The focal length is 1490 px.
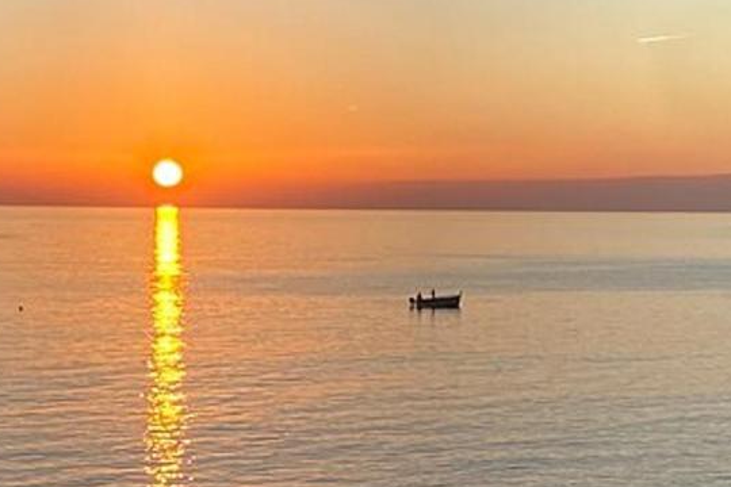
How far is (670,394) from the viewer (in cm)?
7838

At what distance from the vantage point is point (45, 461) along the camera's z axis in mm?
54147

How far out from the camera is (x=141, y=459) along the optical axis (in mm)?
55350

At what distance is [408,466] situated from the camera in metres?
55.1

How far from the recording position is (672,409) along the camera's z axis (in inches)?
2847

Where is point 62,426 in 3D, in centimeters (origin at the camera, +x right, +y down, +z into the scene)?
(-1330, 805, 6426)

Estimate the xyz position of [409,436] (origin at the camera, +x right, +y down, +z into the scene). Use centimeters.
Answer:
(187, 822, 6318)

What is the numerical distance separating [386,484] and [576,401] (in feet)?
85.5

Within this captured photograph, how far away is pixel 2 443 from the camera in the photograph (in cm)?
5866

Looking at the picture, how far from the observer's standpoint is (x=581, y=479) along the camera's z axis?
5164 cm

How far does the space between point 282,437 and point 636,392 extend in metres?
24.1

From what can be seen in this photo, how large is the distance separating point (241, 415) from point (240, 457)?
13.1 meters

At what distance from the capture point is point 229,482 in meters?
50.8

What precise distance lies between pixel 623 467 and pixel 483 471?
506 centimetres

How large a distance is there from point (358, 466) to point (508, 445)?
8237 mm

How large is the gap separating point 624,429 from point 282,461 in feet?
54.7

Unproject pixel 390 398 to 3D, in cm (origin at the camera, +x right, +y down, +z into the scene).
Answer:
(130, 807, 7719)

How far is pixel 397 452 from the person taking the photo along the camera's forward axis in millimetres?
58540
